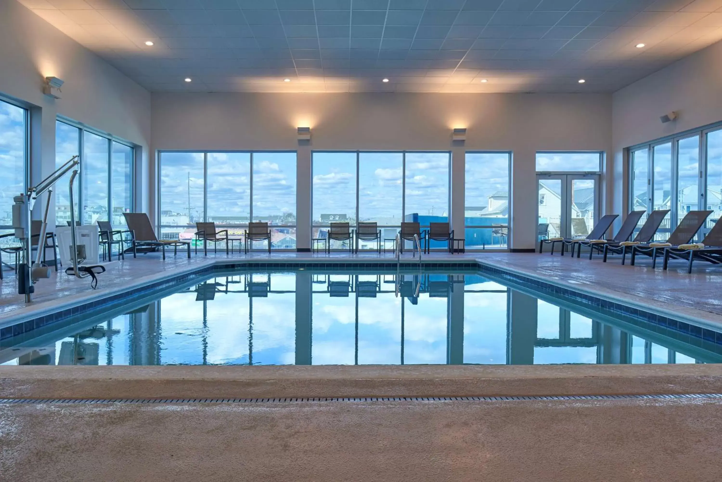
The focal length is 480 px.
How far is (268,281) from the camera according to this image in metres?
6.63

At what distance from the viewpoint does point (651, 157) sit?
9867mm

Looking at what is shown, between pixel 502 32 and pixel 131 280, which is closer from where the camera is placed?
pixel 131 280

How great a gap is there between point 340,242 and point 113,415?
10.2 m

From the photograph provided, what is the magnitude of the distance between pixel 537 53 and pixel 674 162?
348 cm

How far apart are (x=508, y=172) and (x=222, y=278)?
288 inches

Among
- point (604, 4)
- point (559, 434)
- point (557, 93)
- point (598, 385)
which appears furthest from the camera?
point (557, 93)

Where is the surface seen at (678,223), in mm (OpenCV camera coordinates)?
(5971, -337, 8945)

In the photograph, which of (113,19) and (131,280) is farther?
(113,19)

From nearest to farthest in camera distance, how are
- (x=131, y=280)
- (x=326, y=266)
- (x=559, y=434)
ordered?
(x=559, y=434)
(x=131, y=280)
(x=326, y=266)

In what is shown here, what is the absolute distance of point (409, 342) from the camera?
3365 mm

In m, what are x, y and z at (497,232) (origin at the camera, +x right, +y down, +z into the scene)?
(3.27, -0.21, 11.37)

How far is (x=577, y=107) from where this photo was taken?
35.8ft

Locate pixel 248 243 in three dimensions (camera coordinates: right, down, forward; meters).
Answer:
(-2.76, 0.05, 11.66)

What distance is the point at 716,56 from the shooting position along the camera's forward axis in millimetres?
7801

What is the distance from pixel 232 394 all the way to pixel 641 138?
1048 centimetres

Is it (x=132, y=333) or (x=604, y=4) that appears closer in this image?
(x=132, y=333)

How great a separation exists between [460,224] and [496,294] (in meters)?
5.68

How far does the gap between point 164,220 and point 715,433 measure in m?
11.3

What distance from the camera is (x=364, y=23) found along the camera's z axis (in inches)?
280

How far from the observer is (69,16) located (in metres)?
6.89

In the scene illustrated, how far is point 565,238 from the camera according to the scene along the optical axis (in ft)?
34.6

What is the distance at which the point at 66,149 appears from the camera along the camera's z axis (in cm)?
801
